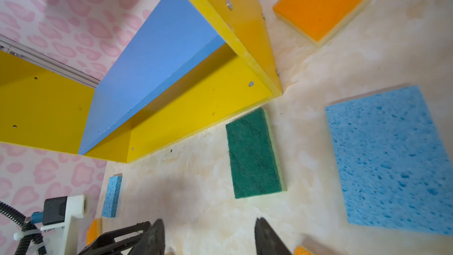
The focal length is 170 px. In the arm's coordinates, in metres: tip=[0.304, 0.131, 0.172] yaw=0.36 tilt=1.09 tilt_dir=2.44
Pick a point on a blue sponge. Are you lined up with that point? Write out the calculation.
Blue sponge: at (394, 165)
Where the gripper would land if lowered straight down: (301, 218)
Gap right in the image ~ 0.093 m
Gap up in the image ~ 0.042 m
Image right, in the arm's axes = (cos(yaw), sin(yaw)) = (cos(0.36), sin(0.36)) = (0.936, 0.352)
Image up, in the arm's axes = (-sin(yaw), cos(yaw)) = (-0.352, 0.936)
Move = gap right * image right + gap up * image up = 0.093 * (0.936, 0.352) + 0.042 * (-0.352, 0.936) = (0.072, 0.072) m
Goal = tip + move = (0.304, 0.131) + (0.072, 0.072) = (0.376, 0.203) m
Length of the move = sqrt(0.072**2 + 0.072**2) = 0.102 m
Lined up (within 0.02 m)? 0.102 >= 0.02, so no
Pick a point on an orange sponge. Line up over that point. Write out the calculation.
Orange sponge: at (321, 3)
Where the gripper would land if lowered straight down: (301, 218)
Gap right in the image ~ 0.088 m
Gap up in the image ~ 0.256 m
Image right, in the arm's axes = (cos(yaw), sin(yaw)) = (cos(0.36), sin(0.36)) = (0.936, 0.352)
Image up, in the arm's axes = (-sin(yaw), cos(yaw)) = (-0.352, 0.936)
Move = gap right * image right + gap up * image up = 0.088 * (0.936, 0.352) + 0.256 * (-0.352, 0.936) = (-0.008, 0.271) m
Goal = tip + move = (0.304, 0.131) + (-0.008, 0.271) = (0.296, 0.402) m
Length of the move = sqrt((-0.008)**2 + 0.271**2) = 0.271 m
Lined up already (within 0.02 m)? 0.271 >= 0.02, so no
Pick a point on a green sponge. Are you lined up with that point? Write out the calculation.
Green sponge: at (255, 163)
Where the gripper would land if lowered straight down: (301, 218)
Gap right in the image ~ -0.041 m
Gap up in the image ~ 0.066 m
Image right, in the arm's axes = (cos(yaw), sin(yaw)) = (cos(0.36), sin(0.36)) = (0.936, 0.352)
Image up, in the arm's axes = (-sin(yaw), cos(yaw)) = (-0.352, 0.936)
Move = gap right * image right + gap up * image up = -0.041 * (0.936, 0.352) + 0.066 * (-0.352, 0.936) = (-0.062, 0.047) m
Goal = tip + move = (0.304, 0.131) + (-0.062, 0.047) = (0.242, 0.178) m
Length of the move = sqrt((-0.062)**2 + 0.047**2) = 0.078 m
Lined up (within 0.02 m)? 0.078 >= 0.02, so no
